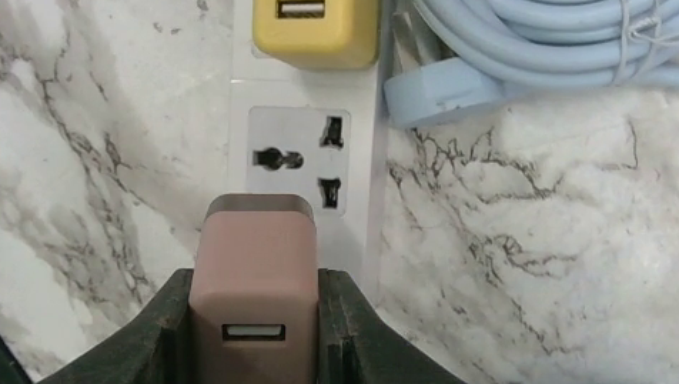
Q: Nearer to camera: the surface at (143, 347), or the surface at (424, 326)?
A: The surface at (143, 347).
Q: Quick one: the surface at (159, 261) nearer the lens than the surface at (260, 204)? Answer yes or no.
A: No.
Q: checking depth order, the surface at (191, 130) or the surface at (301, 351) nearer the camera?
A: The surface at (301, 351).
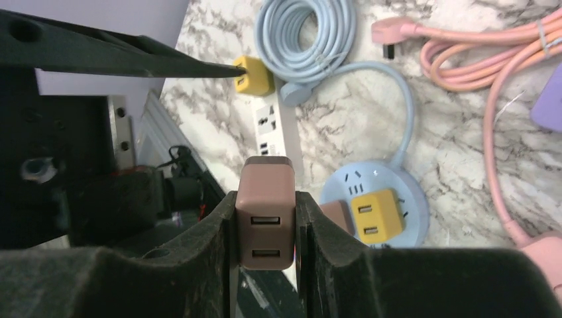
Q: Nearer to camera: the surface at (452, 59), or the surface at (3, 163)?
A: The surface at (3, 163).
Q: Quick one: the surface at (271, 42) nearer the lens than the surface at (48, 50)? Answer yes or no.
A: No.
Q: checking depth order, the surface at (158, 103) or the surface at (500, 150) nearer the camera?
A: The surface at (500, 150).
